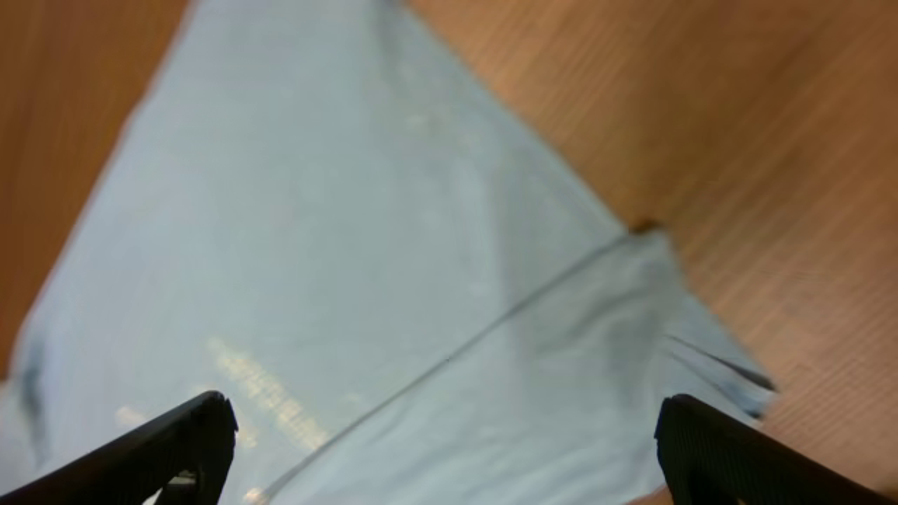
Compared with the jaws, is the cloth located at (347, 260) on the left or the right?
left
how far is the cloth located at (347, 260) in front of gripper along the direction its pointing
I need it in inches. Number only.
7.2
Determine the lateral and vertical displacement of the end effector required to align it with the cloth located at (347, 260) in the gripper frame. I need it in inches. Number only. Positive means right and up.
(-2.4, -2.1)
